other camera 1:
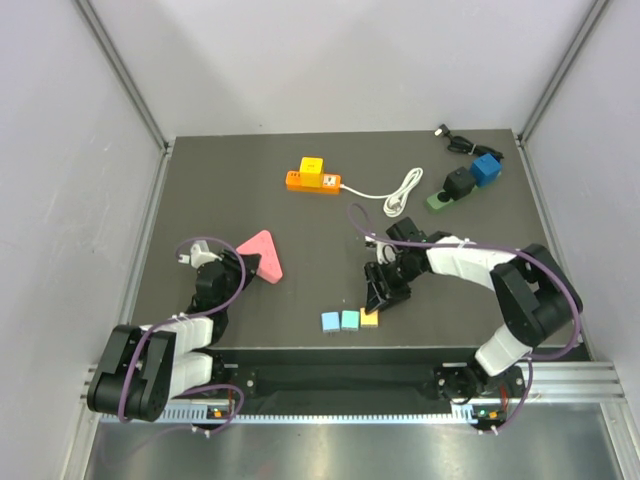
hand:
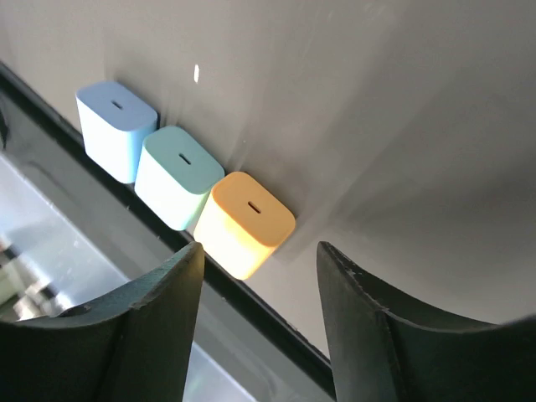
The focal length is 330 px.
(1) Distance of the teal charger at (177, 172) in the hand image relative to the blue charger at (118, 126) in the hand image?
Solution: Around 4.2 centimeters, point to point.
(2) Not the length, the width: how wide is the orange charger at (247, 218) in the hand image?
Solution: Maybe 4.1 centimeters.
